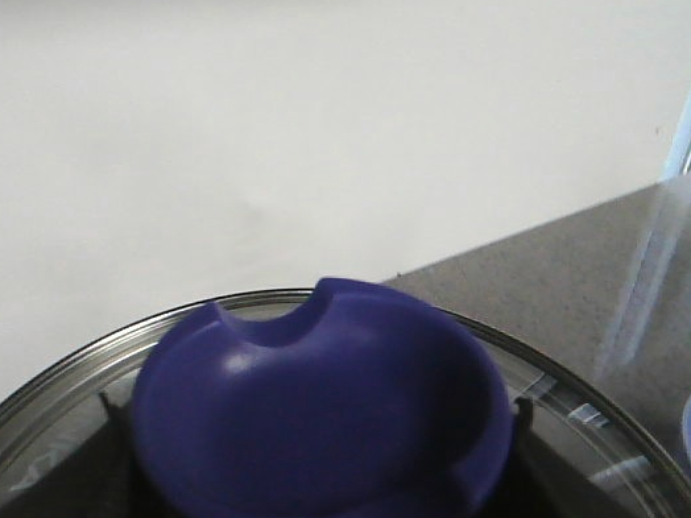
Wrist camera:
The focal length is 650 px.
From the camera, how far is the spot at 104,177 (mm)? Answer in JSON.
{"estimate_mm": 367}
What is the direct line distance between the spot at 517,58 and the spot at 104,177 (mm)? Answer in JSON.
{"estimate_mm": 331}
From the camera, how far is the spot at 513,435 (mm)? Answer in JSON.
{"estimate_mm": 106}
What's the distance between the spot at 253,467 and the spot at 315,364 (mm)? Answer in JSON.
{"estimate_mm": 23}
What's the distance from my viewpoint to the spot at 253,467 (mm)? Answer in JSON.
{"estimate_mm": 109}
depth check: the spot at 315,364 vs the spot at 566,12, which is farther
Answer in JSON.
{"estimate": "spot at 566,12"}
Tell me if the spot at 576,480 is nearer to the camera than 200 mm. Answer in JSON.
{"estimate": true}
